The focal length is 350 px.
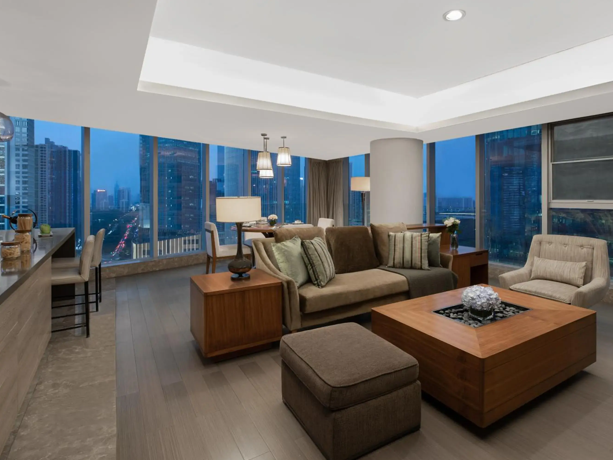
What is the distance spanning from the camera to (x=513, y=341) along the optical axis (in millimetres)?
2069

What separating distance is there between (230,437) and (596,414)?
212cm

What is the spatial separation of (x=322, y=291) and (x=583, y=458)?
1929 millimetres

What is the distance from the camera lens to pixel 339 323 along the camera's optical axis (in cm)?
354

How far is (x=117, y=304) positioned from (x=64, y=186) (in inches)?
95.3

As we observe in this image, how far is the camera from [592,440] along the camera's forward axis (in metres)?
1.88

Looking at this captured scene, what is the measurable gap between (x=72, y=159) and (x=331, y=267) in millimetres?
4634

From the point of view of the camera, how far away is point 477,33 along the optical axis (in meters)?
3.14

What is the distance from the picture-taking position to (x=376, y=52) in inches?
138

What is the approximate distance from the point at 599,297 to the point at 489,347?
7.13 feet

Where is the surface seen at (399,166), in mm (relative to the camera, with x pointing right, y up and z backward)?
(1499, 1019, -5727)

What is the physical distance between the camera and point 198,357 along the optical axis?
2843 millimetres

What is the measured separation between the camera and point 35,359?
2321mm

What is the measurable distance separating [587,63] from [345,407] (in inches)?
162

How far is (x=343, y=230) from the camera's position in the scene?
400 centimetres

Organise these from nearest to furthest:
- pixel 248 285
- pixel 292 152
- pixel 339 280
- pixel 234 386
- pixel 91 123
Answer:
pixel 234 386, pixel 248 285, pixel 339 280, pixel 91 123, pixel 292 152

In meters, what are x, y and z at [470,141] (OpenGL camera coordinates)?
(2.85, 1.54, -6.20)

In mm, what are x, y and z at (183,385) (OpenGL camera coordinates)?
(-859, -1081, -2418)

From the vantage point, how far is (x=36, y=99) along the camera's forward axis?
11.4 feet

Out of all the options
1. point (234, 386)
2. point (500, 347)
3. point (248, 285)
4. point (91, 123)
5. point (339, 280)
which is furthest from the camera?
point (91, 123)

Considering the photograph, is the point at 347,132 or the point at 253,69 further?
the point at 347,132

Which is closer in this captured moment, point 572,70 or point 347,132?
point 572,70

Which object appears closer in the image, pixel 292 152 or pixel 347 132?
pixel 347 132
